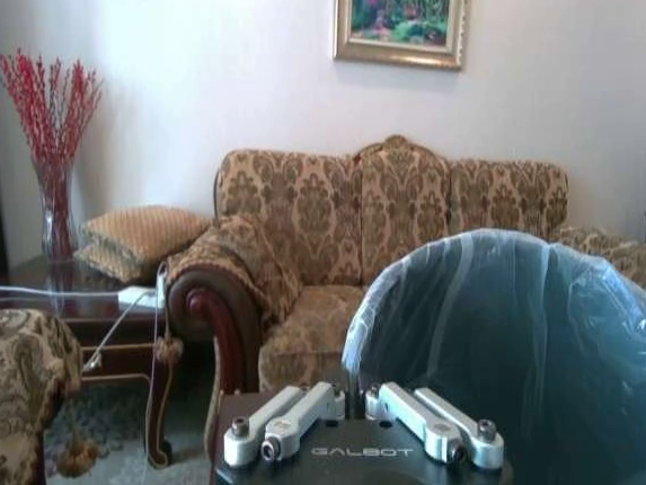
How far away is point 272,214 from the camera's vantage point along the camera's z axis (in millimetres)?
1862

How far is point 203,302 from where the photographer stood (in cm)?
128.0

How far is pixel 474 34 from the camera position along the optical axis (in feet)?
7.441

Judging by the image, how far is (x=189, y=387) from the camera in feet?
5.152

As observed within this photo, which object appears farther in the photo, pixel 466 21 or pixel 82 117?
pixel 466 21

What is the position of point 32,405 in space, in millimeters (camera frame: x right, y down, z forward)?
(-596, 251, 751)

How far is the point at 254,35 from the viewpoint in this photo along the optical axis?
2.059 metres

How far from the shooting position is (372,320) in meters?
0.215

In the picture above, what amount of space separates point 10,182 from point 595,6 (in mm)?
3557

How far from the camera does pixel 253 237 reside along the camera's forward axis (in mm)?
1473

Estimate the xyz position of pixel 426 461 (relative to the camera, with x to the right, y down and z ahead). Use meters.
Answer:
(0.035, 0.056, 0.122)

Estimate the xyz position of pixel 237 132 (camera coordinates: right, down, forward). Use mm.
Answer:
(-489, -470, 2106)

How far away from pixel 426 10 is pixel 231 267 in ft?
5.548

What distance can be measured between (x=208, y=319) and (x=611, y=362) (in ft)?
4.019

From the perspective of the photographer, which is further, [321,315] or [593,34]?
[593,34]

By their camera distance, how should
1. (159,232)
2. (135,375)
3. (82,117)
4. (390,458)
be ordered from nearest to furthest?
(390,458) → (135,375) → (159,232) → (82,117)

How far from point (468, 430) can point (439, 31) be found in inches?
95.28

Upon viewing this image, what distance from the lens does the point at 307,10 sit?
2.089m

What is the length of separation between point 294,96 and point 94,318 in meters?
1.345

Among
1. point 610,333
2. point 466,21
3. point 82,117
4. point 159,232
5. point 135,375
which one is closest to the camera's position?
point 610,333

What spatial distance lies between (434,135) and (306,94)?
832 millimetres

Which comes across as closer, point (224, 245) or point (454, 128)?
point (224, 245)

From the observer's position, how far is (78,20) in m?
1.905
